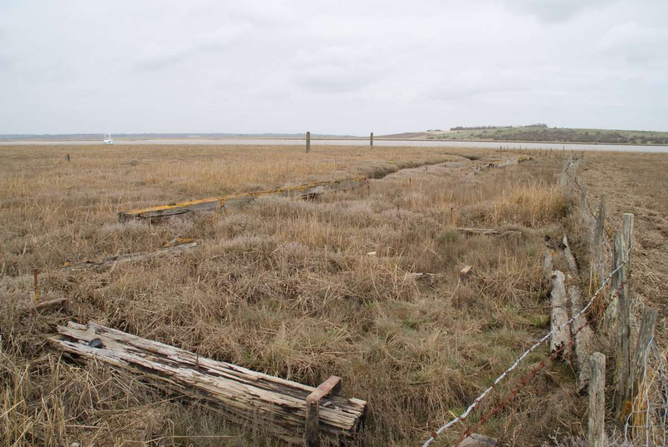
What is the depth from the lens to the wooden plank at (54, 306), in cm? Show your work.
Opposite edges: (35, 304), (68, 305)
Actual span parallel to the image plane ≈ 35.2 cm
Span in the image = sqrt((68 - 35)^2 + (305 - 304)^2) = 33 px
Focal length ≈ 410 px
Distance = focal length * actual span / span in the image = 410 * 35.2 / 33 = 437.3 cm
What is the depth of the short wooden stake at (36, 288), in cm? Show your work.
Opposite edges: (35, 268), (37, 302)
Actual span parallel to the image plane ≈ 36.2 cm
Span in the image = sqrt((37 - 35)^2 + (302 - 268)^2) = 34 px
Distance = focal length * actual span / span in the image = 410 * 36.2 / 34 = 436.5 cm
